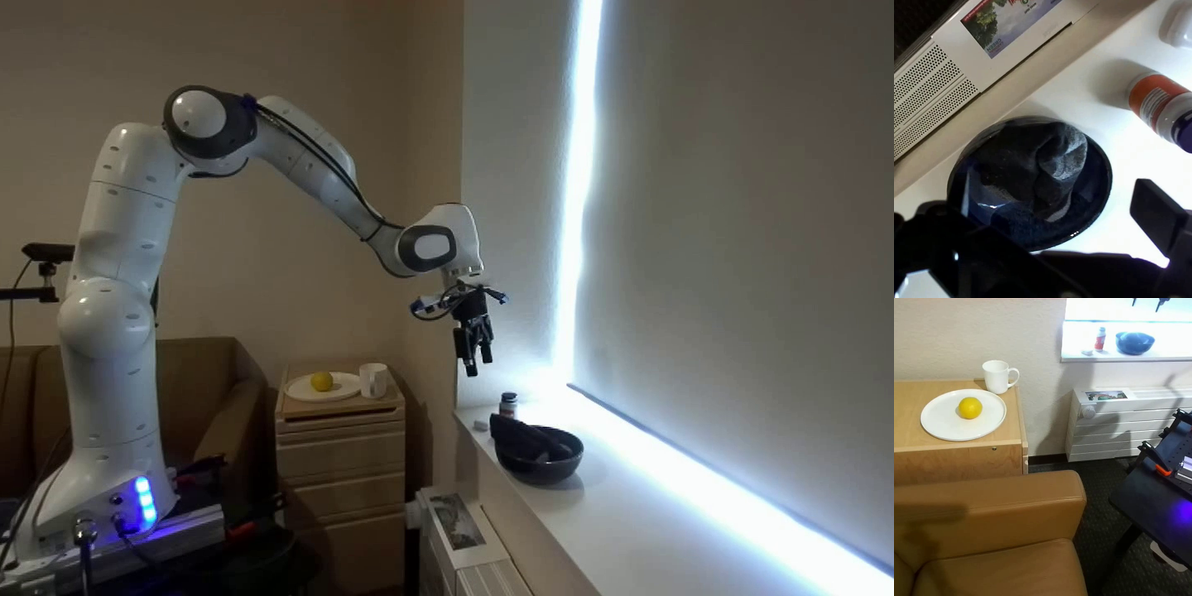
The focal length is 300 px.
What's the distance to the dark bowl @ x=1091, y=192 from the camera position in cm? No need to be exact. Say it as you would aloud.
Forty centimetres
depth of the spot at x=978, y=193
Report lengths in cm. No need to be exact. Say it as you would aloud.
Thirty-eight centimetres
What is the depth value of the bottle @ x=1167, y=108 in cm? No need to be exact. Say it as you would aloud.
Twenty-nine centimetres
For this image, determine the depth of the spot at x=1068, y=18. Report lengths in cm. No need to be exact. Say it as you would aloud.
Forty-seven centimetres
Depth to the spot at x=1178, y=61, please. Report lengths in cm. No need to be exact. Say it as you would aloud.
Thirty-five centimetres
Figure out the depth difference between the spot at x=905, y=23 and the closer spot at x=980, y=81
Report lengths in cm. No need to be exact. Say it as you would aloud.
Forty-eight centimetres
